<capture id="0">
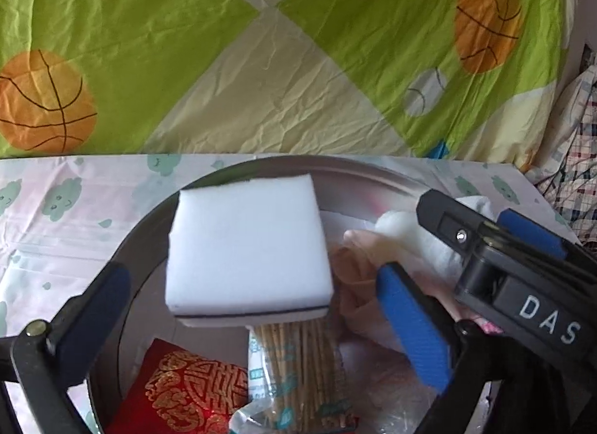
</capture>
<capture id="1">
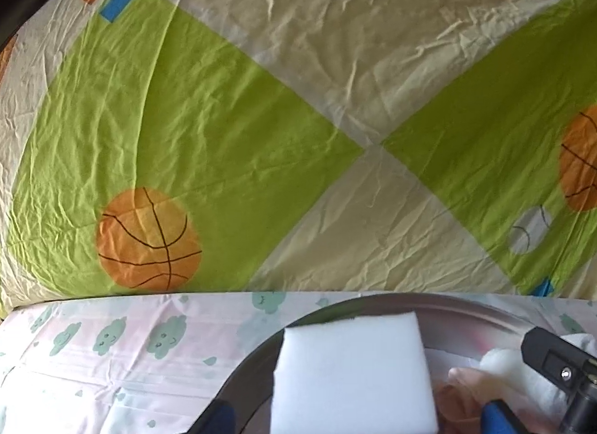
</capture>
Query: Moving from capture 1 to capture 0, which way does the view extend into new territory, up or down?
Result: Down.
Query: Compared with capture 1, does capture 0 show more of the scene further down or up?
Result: Down.
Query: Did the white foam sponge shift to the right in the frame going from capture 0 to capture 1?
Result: Yes.
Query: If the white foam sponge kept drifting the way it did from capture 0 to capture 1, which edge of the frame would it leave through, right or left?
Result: Right.
